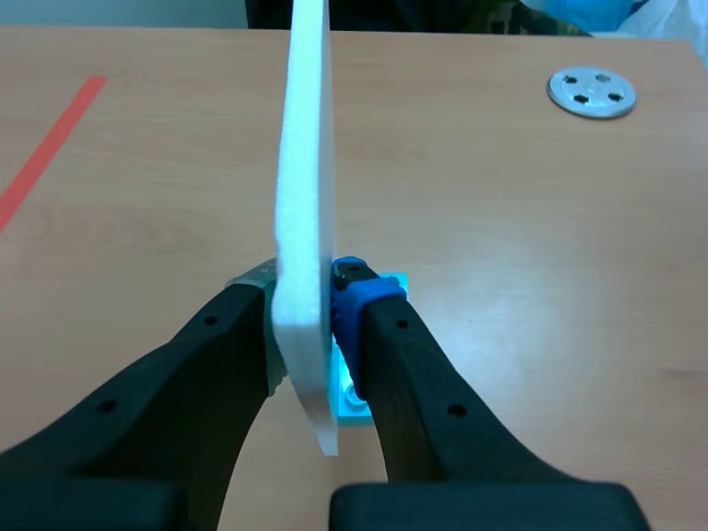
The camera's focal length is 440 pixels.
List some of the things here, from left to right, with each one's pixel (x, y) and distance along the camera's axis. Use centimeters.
red tape strip: [11, 199], 33.5 cm
silver metal disc: [592, 92], 38.4 cm

